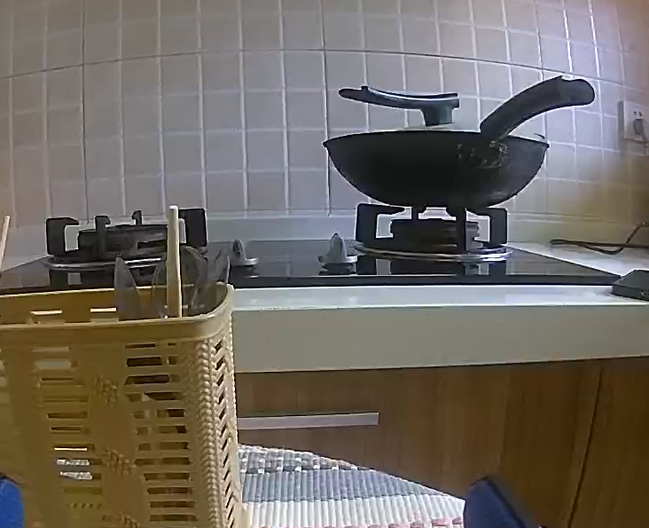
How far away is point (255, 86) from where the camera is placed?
964 millimetres

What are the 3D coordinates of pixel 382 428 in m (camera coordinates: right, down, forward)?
(0.051, 0.136, 0.442)

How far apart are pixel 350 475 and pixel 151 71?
840 millimetres

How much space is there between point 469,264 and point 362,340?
254mm

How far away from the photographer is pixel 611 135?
1.053 metres

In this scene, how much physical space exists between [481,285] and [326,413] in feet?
0.659

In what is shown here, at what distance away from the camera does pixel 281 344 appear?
40.8 centimetres

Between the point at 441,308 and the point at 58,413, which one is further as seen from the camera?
the point at 441,308

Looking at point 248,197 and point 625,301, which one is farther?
point 248,197

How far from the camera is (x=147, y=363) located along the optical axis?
0.732 feet

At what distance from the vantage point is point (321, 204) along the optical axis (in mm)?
1003

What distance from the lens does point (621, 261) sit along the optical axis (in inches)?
29.80

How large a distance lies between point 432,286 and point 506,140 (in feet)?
0.731

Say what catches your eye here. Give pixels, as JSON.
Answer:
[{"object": "single stick", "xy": [173, 264]}]

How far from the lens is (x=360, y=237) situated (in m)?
0.744

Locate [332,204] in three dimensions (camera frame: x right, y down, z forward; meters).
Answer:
(0.015, -0.110, 1.005)

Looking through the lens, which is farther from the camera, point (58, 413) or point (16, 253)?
point (16, 253)

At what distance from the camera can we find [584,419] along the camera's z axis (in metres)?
0.477
